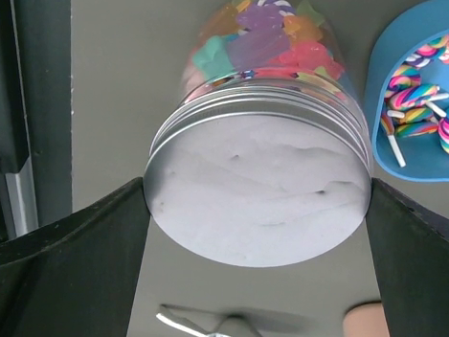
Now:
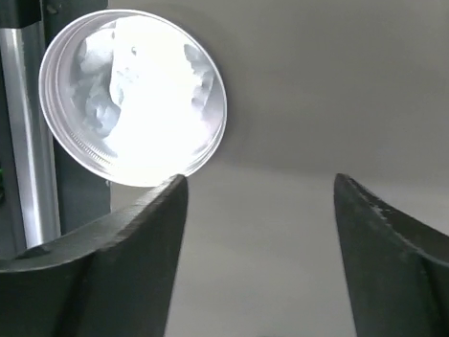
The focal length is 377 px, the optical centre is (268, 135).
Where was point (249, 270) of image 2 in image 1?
[156, 275]
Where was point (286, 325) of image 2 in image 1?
[178, 298]
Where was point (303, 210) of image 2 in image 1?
[186, 257]
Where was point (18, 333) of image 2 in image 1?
on the gripper
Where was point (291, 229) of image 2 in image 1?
[179, 263]
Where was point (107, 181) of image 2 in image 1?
hidden
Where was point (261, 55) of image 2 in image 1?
hidden
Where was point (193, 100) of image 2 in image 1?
hidden
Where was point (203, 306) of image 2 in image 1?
hidden
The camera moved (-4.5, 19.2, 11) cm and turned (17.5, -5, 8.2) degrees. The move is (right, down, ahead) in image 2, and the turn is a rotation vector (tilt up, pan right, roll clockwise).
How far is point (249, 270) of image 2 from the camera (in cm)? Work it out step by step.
Match in image 1: (156, 275)
Lens distortion: small
With the camera's turn undone = (156, 275) rotated by (-17.5, 5, -8.2) degrees = (207, 439)
Shift in y = 439 - 270 = 169 px
Pixels from centre = 439 - 135 = 304 px
Depth = (focal length · move down - pixels from centre · move ahead) / shift = (377 · 19.2 - 304 · 11) / 169 = (7238.4 - 3344) / 169 = 3894.4 / 169 = 23.0 cm
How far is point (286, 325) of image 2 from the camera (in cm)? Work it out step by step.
Match in image 1: (178, 298)
Lens distortion: small
With the camera's turn undone = (178, 298) rotated by (-17.5, 5, -8.2) degrees = (235, 469)
Shift in y = 469 - 325 = 144 px
Pixels from centre = 469 - 135 = 334 px
Depth = (focal length · move down - pixels from centre · move ahead) / shift = (377 · 19.2 - 334 · 11) / 144 = (7238.4 - 3674) / 144 = 3564.4 / 144 = 24.8 cm
